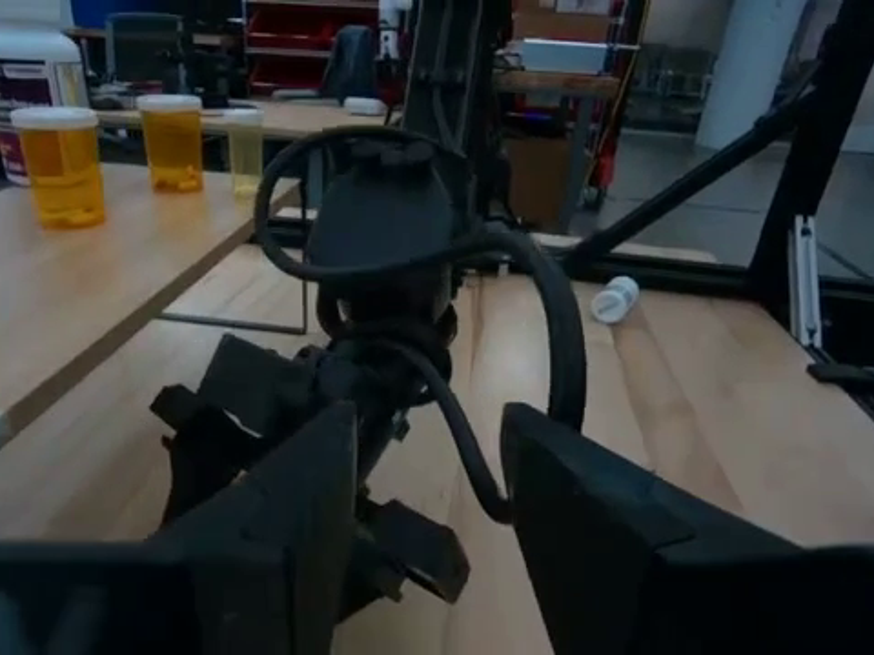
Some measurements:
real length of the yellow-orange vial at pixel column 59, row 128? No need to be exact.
Roughly 7 centimeters
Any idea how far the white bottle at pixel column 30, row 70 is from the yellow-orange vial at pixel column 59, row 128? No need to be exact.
Roughly 11 centimeters
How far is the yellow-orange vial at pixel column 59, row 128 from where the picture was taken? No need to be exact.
Roughly 33 centimeters
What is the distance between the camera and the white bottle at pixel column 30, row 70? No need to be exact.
Roughly 40 centimeters
